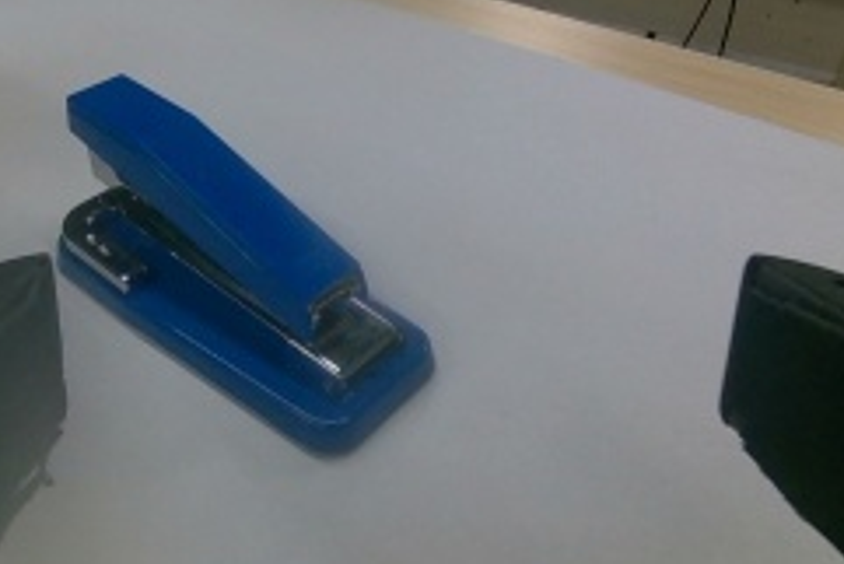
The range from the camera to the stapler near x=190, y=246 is 234 mm.
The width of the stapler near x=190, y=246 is 59 mm.
